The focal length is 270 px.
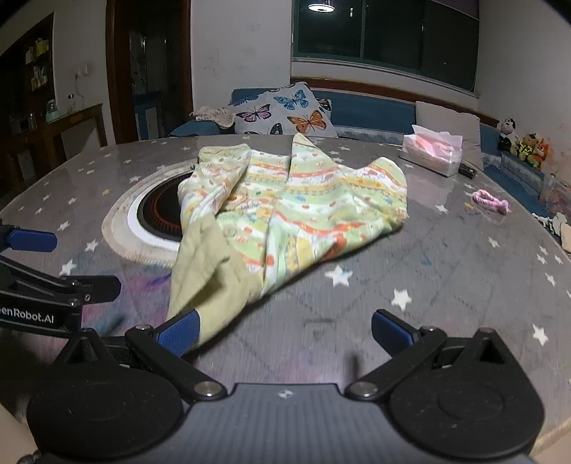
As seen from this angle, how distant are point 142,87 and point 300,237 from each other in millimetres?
4195

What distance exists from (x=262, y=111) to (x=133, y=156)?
1.18m

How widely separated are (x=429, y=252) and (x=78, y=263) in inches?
15.59

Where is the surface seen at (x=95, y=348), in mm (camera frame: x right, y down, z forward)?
(-60, 32, 63)

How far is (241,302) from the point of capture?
0.18 metres

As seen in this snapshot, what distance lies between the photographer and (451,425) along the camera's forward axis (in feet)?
0.12

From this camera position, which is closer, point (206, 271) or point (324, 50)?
point (206, 271)

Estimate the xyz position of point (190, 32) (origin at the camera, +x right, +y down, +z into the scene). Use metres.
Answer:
(-0.754, -1.694, 1.470)

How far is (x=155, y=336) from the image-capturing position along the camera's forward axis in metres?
0.09

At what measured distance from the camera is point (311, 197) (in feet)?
1.08

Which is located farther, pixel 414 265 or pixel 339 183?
pixel 339 183

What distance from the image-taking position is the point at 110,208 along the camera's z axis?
331 mm

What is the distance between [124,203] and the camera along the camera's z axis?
344 millimetres

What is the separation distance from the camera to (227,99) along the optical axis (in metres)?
1.84

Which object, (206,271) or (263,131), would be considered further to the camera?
(263,131)

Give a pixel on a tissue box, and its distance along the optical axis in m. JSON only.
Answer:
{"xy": [433, 152], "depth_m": 0.465}

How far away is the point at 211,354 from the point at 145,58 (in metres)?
4.46

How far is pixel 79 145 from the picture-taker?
1.98 metres
